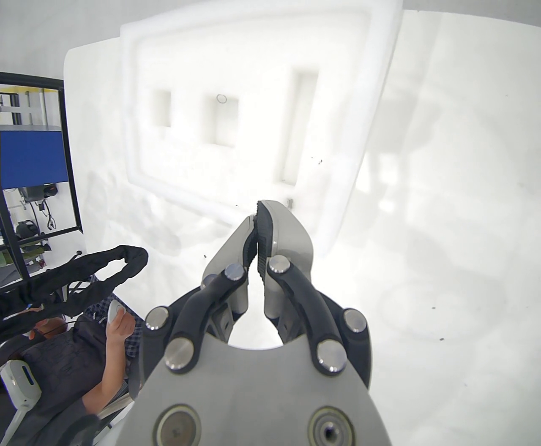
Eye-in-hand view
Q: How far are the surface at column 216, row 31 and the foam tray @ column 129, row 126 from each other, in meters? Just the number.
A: 0.177
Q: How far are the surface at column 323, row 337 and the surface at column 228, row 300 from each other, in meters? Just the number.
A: 0.036
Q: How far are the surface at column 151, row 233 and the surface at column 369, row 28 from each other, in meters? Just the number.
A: 0.416
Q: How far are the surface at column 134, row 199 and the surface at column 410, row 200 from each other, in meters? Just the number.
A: 0.430
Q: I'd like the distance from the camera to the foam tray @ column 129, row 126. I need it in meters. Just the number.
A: 0.269
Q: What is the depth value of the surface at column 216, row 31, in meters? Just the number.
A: 0.171
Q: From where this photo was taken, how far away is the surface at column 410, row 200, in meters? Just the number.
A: 0.169
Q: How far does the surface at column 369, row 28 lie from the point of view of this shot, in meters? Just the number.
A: 0.122
